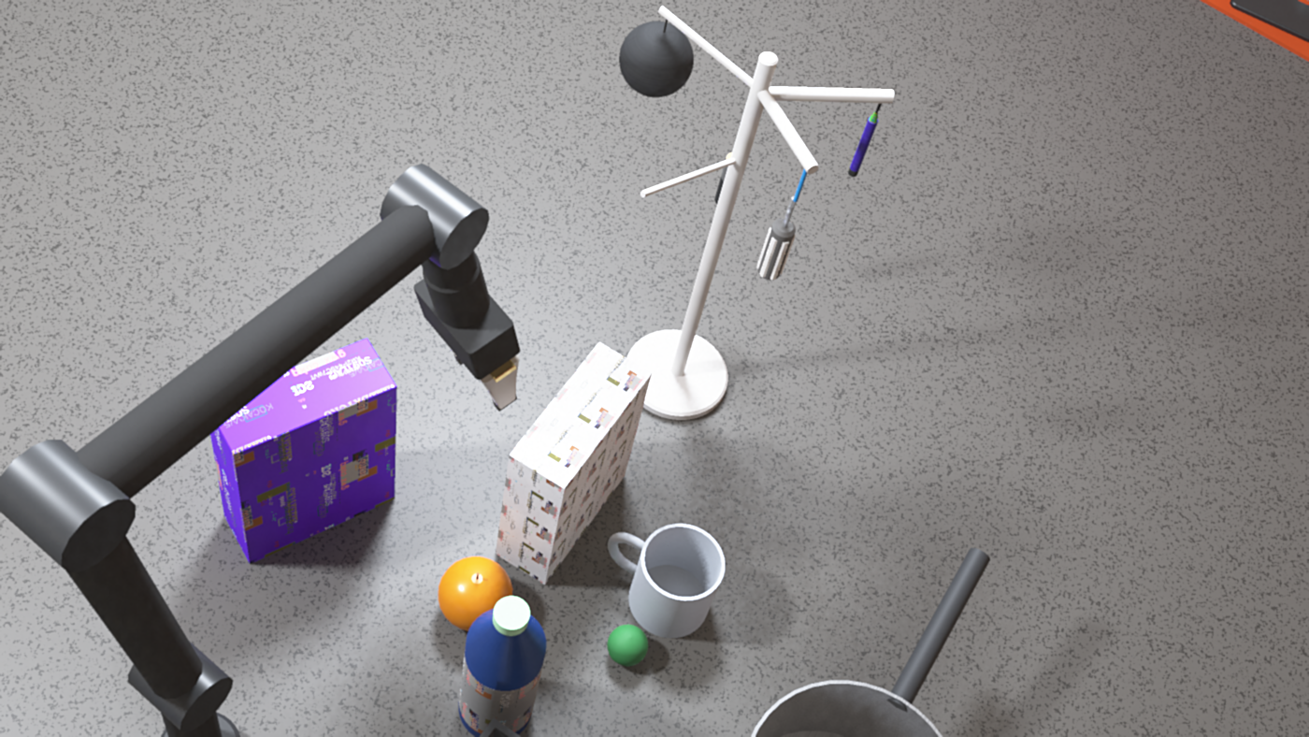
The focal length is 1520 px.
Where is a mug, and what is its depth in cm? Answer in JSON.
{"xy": [675, 572], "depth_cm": 154.1}
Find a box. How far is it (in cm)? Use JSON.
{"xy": [309, 451], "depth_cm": 137.5}
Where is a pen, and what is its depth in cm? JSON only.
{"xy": [863, 145], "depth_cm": 137.9}
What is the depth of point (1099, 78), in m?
2.06
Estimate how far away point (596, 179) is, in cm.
182.5
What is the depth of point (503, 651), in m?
1.28
